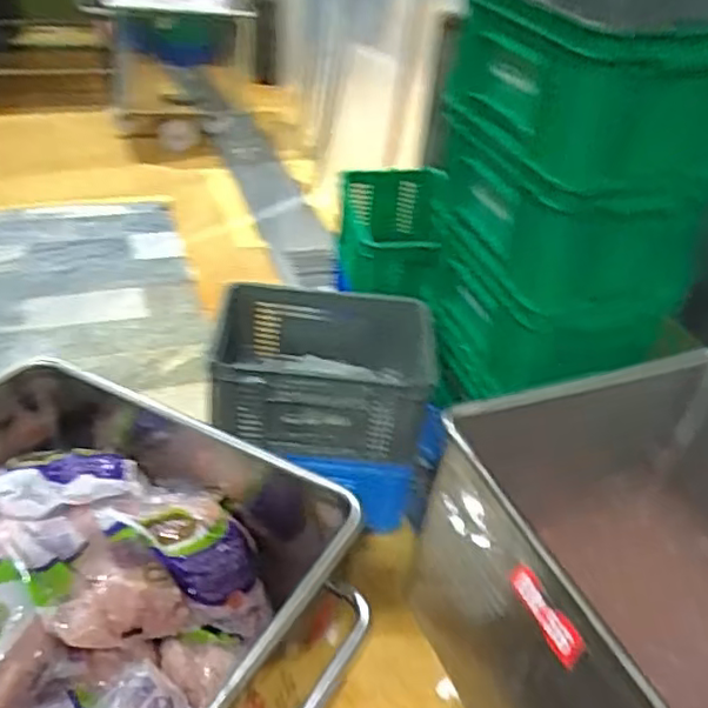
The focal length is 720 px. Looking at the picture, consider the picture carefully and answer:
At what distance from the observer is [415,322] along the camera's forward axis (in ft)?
6.054

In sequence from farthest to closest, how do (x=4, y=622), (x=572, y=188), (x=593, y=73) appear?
1. (x=572, y=188)
2. (x=593, y=73)
3. (x=4, y=622)

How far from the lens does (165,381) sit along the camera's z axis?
7.464 ft

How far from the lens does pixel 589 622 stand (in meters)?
0.960

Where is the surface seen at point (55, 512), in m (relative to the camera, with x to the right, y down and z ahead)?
(-0.461, 0.245, 1.092)

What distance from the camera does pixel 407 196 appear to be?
2.523m

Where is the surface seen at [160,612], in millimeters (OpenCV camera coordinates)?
(-285, 380, 1041)

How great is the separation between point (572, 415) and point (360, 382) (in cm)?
45.8

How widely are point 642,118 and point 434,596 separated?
0.911m

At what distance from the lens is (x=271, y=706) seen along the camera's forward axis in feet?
3.126

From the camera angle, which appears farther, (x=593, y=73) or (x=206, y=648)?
(x=593, y=73)

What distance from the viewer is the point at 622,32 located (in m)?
1.143

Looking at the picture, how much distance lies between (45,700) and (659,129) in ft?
4.218

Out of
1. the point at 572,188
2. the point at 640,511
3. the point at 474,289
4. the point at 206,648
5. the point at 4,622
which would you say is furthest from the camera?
the point at 474,289

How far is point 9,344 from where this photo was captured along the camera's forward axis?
92.42 inches

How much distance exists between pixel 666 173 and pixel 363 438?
2.779ft

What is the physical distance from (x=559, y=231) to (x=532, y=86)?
0.882 feet

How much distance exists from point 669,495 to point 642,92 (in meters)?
0.790

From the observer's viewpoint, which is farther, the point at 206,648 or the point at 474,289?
the point at 474,289

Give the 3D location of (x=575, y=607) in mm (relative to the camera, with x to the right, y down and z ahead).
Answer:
(300, 344, 980)

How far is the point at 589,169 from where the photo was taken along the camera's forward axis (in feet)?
4.229

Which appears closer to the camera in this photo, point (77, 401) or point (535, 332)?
point (77, 401)

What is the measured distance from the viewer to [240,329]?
6.465 ft
